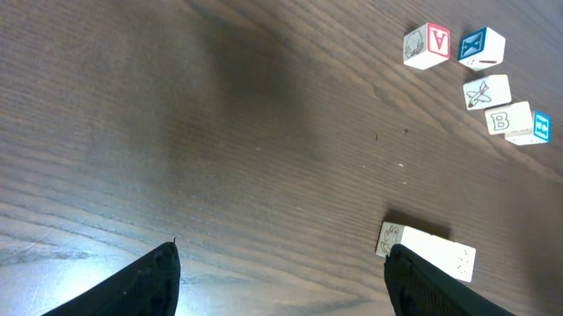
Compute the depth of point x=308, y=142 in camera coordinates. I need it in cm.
24.2 centimetres
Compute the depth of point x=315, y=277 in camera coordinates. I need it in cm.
23.5 centimetres
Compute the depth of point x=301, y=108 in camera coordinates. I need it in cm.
24.2 centimetres
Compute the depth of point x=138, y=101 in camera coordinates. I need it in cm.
19.6 centimetres
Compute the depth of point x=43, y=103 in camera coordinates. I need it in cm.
17.6 centimetres
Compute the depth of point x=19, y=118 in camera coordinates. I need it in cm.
17.1 centimetres
